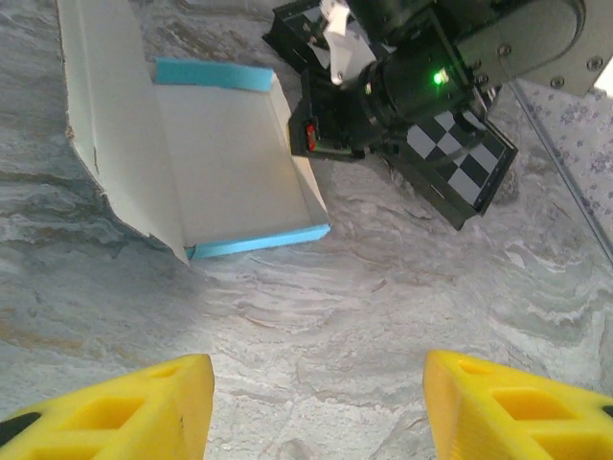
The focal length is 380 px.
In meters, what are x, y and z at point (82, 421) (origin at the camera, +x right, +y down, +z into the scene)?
(-0.040, 0.033, 0.065)

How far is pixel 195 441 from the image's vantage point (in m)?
0.081

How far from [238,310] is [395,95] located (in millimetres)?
211

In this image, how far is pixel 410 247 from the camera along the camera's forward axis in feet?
1.423

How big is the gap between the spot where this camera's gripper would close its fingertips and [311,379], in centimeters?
24.4

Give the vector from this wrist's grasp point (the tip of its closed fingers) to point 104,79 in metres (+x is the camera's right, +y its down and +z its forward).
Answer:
(-0.116, -0.119, 0.115)

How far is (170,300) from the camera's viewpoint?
29.9 centimetres

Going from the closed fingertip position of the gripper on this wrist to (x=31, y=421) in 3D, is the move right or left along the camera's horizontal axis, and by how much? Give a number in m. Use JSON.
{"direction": "left", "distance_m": 0.048}

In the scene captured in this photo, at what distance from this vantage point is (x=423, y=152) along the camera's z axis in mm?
455

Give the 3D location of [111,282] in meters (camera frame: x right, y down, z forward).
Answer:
(-0.153, 0.040, 0.286)

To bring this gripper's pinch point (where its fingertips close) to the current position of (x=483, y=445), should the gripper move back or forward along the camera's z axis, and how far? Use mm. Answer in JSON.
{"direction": "back", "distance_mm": 31}

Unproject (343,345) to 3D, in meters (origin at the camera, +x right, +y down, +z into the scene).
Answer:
(0.030, 0.105, 0.345)

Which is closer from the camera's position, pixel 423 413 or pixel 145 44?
pixel 423 413

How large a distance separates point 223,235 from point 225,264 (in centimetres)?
2.8

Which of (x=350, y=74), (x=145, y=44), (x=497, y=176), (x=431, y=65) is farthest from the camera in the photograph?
(x=497, y=176)

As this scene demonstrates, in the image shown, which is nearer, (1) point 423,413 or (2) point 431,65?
(2) point 431,65

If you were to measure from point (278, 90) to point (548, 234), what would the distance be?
0.453m

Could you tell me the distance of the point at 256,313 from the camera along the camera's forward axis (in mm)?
324

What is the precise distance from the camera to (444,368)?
0.078m

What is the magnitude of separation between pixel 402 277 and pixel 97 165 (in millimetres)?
322

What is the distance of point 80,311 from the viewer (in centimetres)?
26.9

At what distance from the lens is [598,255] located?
60.3 cm

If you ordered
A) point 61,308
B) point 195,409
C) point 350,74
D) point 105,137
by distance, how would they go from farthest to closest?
point 350,74
point 61,308
point 105,137
point 195,409

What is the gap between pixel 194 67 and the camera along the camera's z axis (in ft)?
1.275

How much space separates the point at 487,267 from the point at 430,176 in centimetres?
13.8

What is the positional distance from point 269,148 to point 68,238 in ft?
0.690

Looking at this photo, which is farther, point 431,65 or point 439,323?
point 439,323
